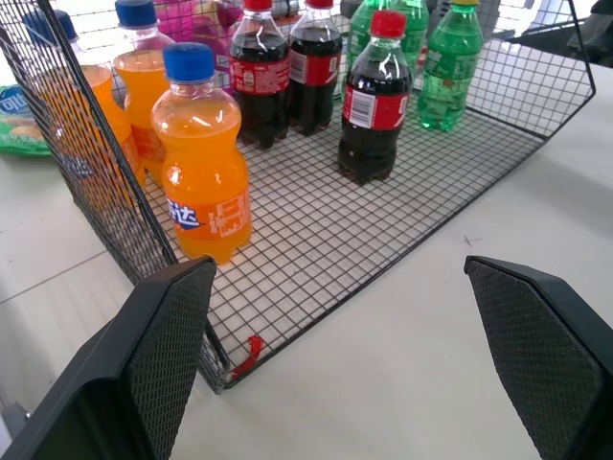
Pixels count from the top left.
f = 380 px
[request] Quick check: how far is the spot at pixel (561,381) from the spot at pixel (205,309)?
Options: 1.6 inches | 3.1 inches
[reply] 3.1 inches
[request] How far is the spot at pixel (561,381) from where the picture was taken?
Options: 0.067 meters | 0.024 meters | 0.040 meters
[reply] 0.067 meters
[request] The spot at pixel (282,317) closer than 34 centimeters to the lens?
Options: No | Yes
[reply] Yes
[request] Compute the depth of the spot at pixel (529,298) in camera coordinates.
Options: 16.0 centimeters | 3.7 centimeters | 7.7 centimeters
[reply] 7.7 centimeters
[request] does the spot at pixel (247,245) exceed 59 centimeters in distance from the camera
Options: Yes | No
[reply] No
